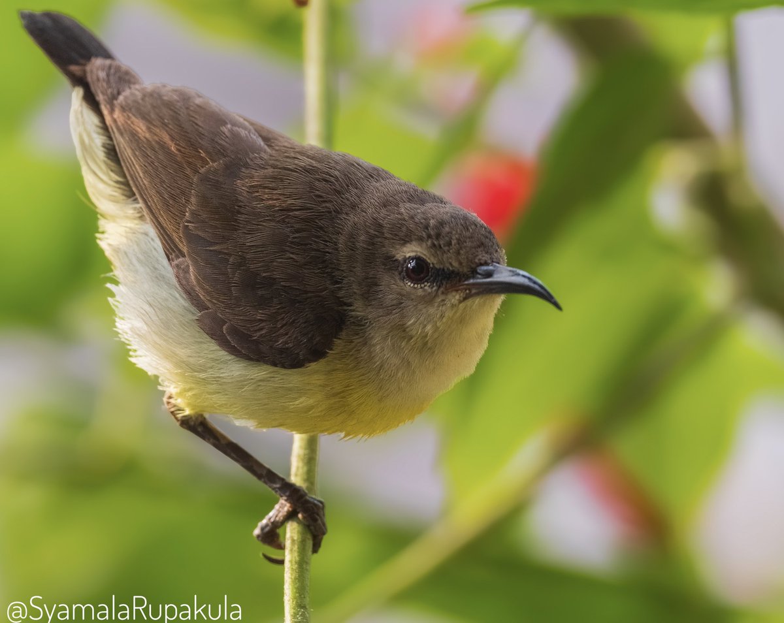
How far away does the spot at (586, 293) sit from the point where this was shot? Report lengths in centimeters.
24.2 centimeters
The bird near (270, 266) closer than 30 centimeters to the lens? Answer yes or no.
yes
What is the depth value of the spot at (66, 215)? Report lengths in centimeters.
25.9 centimeters
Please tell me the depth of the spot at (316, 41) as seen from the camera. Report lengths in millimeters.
188 millimeters
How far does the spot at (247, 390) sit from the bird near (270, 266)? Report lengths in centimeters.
1.7 centimeters
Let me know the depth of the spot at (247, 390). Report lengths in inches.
8.0 inches
